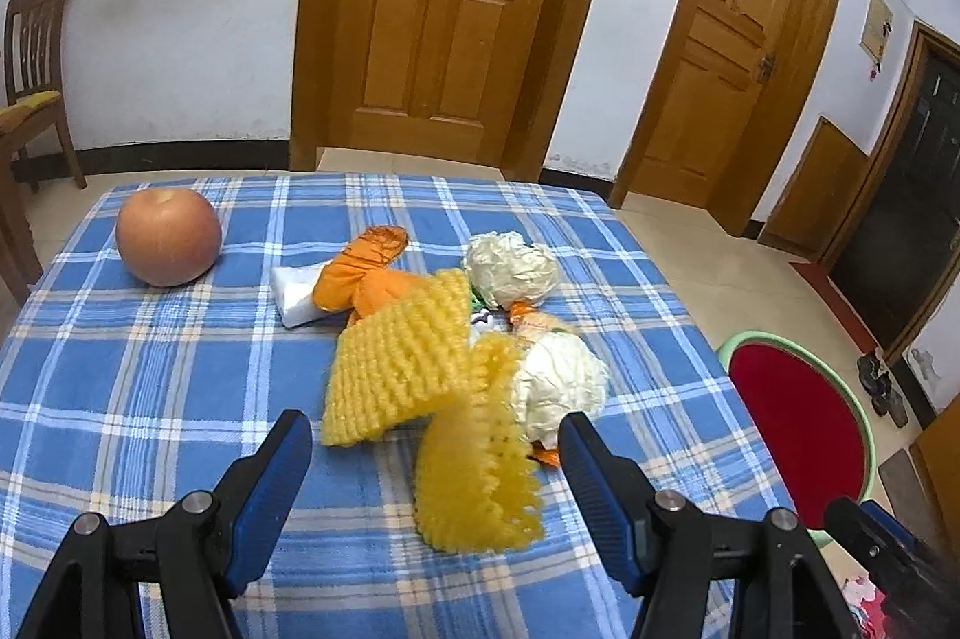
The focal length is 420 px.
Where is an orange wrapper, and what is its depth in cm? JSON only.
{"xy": [367, 263], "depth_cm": 21.9}
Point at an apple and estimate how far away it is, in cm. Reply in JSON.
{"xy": [168, 235], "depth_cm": 22.1}
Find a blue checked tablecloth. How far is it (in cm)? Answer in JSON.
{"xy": [136, 388], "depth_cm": 19.2}
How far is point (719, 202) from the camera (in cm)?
198.2
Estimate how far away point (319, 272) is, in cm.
24.7
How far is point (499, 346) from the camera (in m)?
0.154
